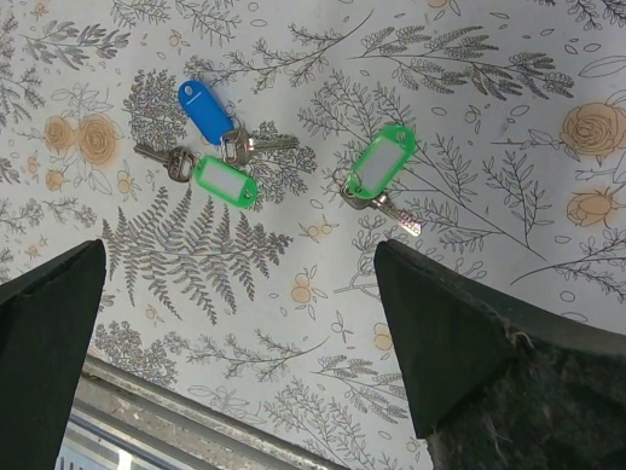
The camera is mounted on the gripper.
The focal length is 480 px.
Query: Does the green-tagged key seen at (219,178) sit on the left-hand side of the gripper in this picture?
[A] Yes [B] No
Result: A
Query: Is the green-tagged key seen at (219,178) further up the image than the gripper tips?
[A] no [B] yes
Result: B
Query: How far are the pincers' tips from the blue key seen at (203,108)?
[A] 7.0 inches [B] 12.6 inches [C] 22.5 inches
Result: A
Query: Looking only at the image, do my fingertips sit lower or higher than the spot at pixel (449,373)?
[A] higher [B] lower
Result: A
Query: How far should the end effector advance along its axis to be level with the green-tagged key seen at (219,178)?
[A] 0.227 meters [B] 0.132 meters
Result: B
